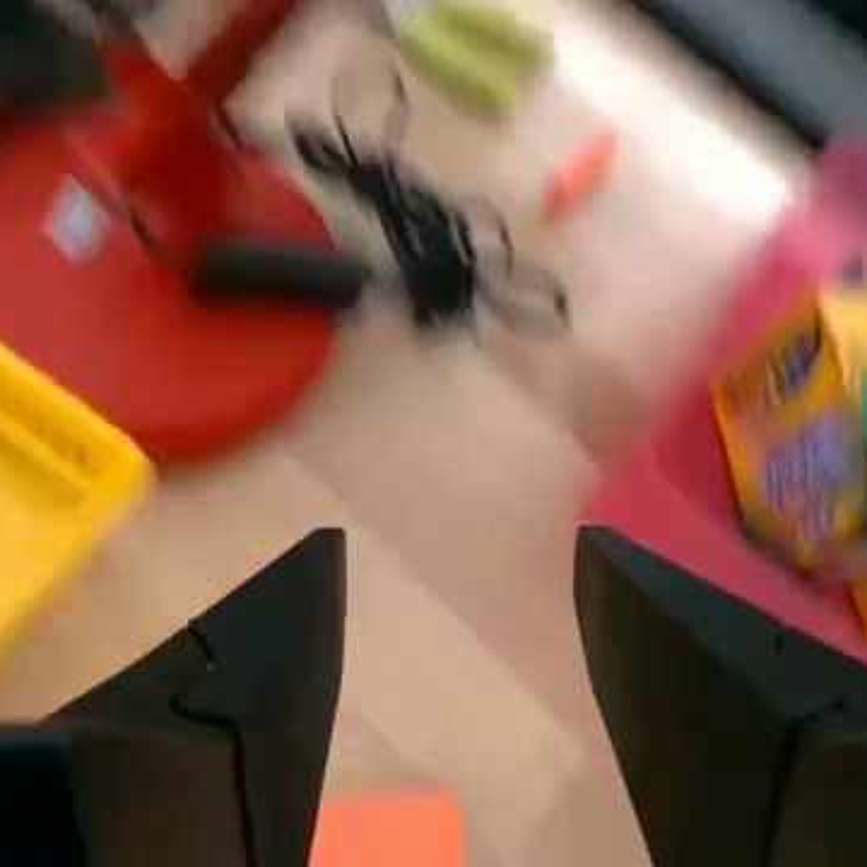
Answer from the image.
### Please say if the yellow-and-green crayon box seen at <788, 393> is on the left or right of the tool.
I'd say right.

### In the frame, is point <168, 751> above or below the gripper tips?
Point <168, 751> appears below the gripper tips in the frame.

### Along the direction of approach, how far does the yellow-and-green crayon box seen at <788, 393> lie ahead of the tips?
176 mm or so.

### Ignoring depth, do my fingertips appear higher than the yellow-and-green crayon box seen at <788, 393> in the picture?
No.

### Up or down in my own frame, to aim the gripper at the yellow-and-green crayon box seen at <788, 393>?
Go down.

